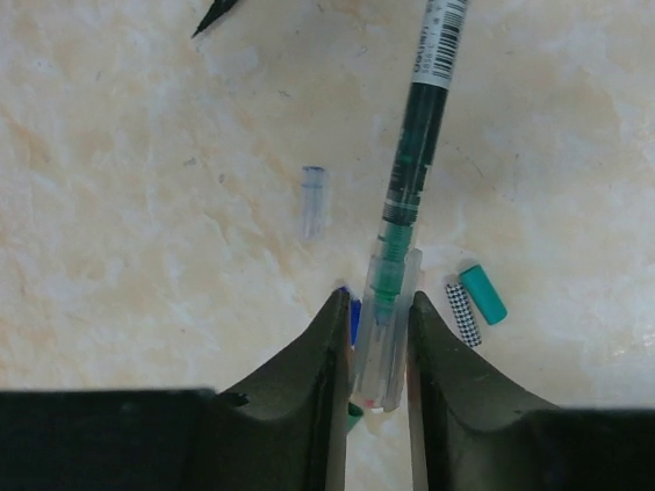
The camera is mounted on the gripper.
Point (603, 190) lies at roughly 22 cm from the camera.
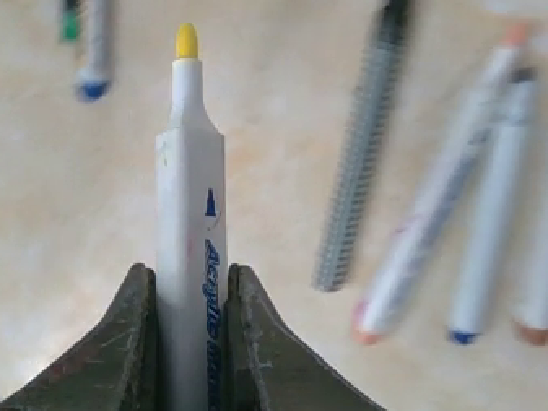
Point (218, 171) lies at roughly 12 cm from the camera.
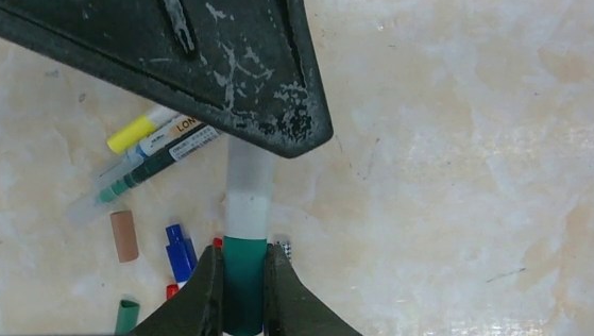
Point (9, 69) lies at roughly 28 cm from the camera.
